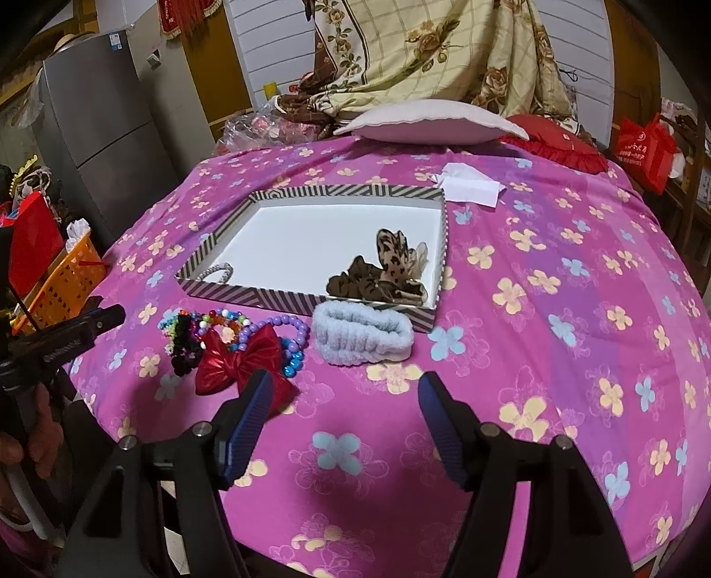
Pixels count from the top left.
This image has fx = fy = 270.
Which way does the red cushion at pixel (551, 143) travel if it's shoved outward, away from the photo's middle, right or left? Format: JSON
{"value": "right"}

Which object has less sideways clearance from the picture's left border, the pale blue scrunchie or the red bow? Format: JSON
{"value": "the red bow"}

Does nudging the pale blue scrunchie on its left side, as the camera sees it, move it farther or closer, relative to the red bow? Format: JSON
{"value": "farther"}

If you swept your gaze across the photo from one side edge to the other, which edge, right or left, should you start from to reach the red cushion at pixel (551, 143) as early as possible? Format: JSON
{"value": "right"}

